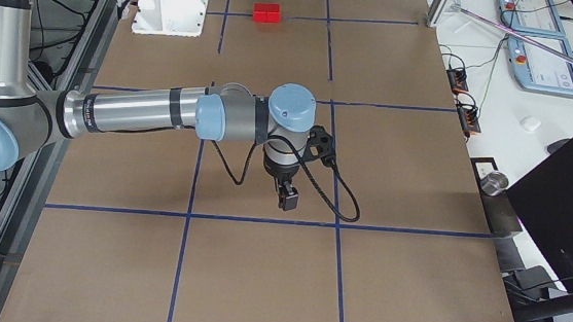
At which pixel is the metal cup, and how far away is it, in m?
(494, 182), 1.089 m
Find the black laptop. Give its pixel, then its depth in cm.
(553, 202), 85.6 cm
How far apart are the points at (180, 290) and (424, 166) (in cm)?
74.8
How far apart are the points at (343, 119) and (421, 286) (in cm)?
50.1
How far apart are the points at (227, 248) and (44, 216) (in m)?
0.50
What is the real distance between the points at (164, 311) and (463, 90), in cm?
120.5
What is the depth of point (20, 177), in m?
1.87
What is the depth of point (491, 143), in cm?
126.8
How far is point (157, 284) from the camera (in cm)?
92.7
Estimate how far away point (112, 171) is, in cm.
109.8
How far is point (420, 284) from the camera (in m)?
0.93
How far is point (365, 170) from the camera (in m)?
1.10
